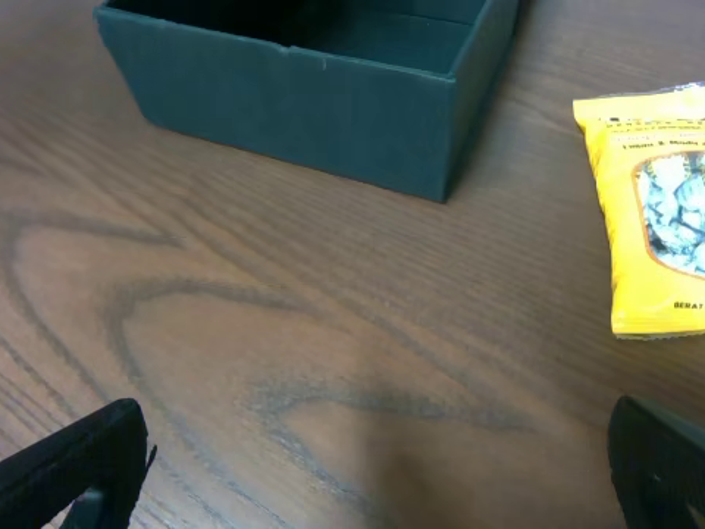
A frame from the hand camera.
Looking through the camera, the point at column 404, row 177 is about 10in away.
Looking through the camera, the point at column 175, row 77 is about 10in away.
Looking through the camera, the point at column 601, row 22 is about 14in away.
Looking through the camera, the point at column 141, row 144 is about 12in away.
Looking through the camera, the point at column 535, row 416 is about 8in away.
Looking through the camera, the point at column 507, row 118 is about 12in away.
